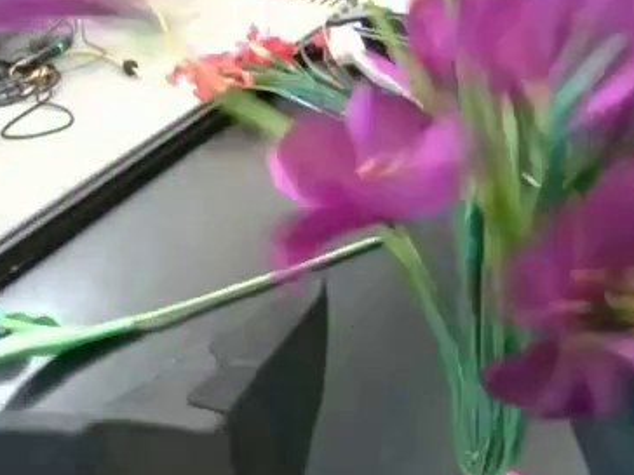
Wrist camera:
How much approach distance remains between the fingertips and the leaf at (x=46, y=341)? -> About 20.8 centimeters.
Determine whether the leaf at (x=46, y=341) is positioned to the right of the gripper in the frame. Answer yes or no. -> No.
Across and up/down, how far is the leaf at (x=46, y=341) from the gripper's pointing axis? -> 22.9 centimeters left / 15.3 centimeters down.
